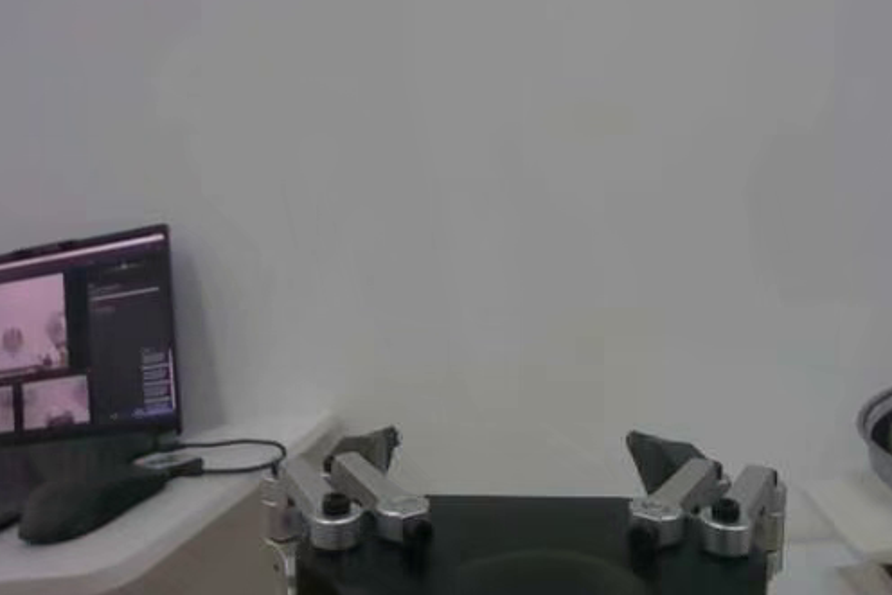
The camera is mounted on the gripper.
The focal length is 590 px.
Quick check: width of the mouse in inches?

About 1.6 inches.

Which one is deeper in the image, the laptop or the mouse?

That's the laptop.

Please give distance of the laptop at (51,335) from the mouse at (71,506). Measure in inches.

About 14.8 inches.

